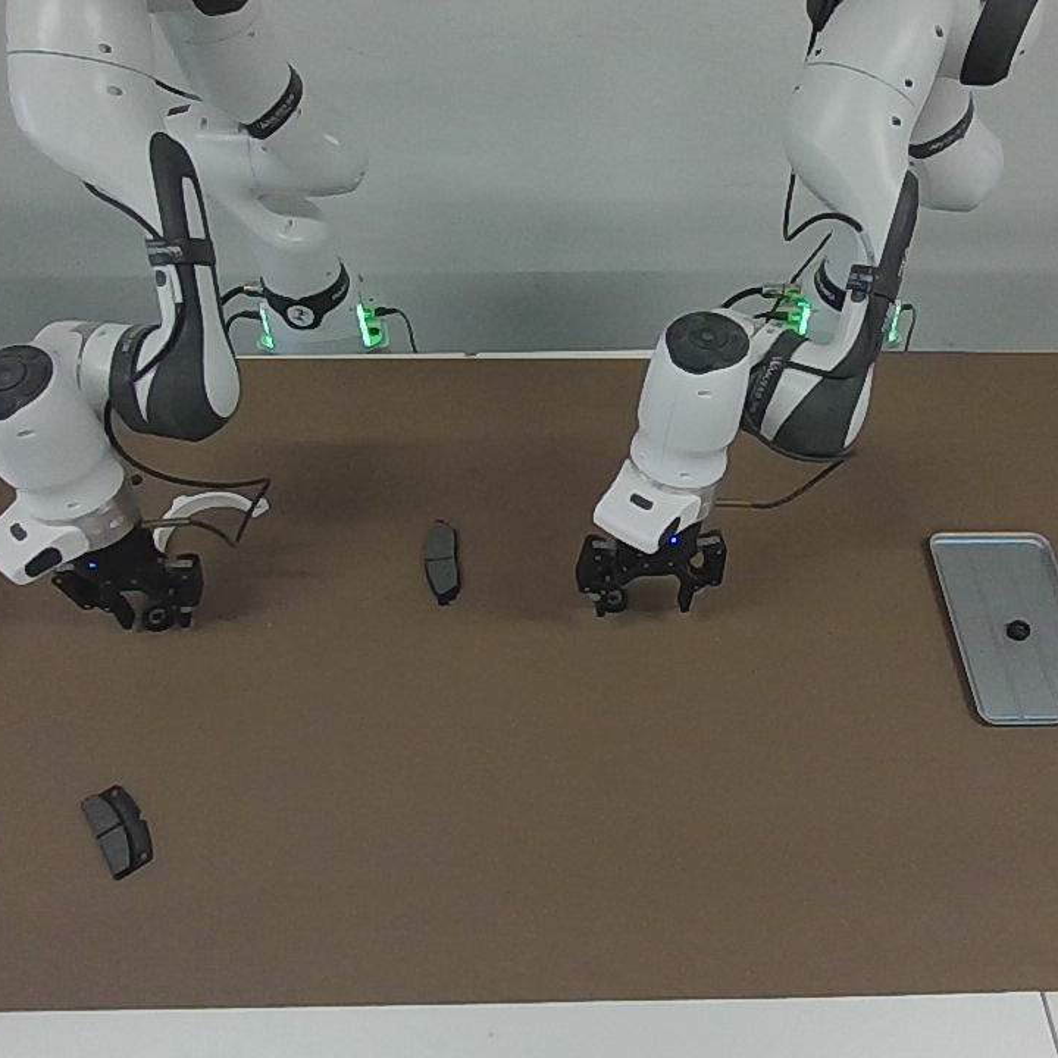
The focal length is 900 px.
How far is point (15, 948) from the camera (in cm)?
79.5
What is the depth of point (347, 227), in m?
1.80
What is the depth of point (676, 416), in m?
0.74
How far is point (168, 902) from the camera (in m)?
0.82
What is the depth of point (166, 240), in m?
0.76
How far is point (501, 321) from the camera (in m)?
2.02
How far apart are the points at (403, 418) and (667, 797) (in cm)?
59.3
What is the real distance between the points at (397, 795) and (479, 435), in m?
0.47
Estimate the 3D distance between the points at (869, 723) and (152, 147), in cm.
85.4
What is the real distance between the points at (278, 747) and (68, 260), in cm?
140.5
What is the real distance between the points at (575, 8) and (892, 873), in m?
1.37
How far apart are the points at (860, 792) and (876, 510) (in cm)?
36.0
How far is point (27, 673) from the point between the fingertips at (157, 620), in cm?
13.6
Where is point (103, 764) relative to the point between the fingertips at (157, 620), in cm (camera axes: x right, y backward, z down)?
-1.2, 8.6, 13.4
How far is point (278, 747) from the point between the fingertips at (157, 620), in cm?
21.1
